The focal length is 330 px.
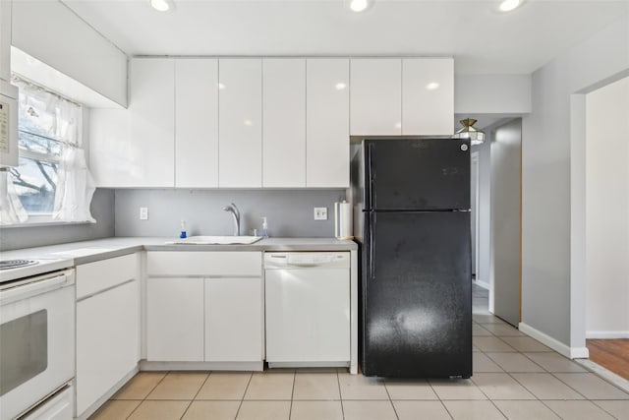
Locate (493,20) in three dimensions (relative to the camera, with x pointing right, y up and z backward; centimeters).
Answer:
(115, 121, -214)

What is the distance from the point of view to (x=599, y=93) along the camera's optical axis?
9.51 feet

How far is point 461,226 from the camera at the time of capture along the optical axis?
2170 mm

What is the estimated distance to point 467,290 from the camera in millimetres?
2184

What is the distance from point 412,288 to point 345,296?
17.7 inches

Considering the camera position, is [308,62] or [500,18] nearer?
[500,18]

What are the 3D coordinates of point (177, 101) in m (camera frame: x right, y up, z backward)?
(-1.06, 0.84, -2.59)

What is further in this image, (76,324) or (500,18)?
(500,18)

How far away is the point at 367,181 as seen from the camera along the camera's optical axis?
218cm

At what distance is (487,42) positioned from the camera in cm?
243

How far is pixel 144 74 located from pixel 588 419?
3.65m

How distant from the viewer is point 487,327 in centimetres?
331

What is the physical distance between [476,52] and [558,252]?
1.71 meters

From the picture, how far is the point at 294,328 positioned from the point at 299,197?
1124mm

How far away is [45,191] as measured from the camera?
7.49ft

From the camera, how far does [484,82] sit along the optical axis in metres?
3.02

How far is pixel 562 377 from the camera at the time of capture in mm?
2289

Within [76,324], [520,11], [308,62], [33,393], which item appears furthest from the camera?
[308,62]

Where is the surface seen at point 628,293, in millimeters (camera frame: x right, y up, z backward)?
(2778, -739, -2961)

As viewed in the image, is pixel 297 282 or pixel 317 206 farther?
pixel 317 206

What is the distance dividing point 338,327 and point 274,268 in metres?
0.60

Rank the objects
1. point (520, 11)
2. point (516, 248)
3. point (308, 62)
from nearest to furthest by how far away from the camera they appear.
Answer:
point (520, 11), point (308, 62), point (516, 248)

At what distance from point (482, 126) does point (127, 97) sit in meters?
3.57
